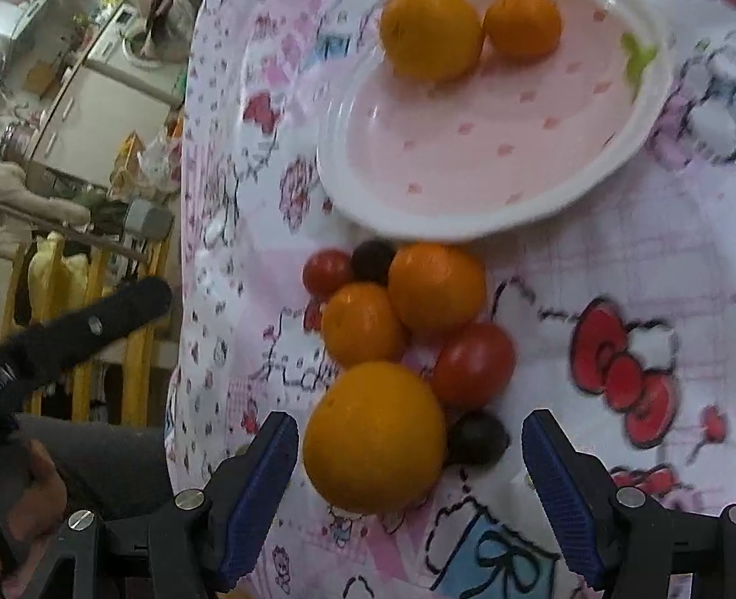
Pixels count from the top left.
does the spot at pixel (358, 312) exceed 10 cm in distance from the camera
Yes.
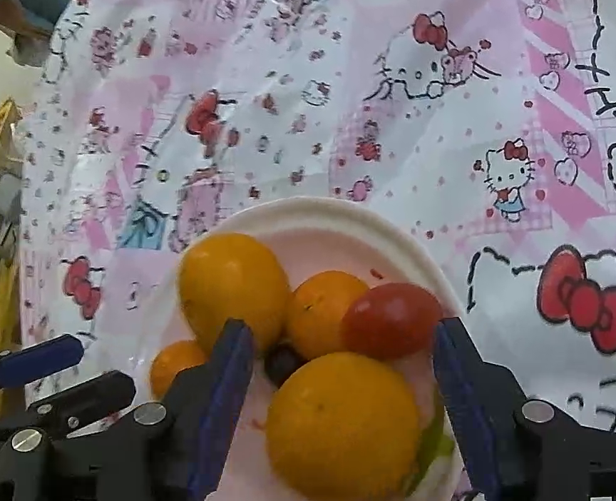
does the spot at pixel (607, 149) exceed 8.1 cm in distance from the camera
Yes.
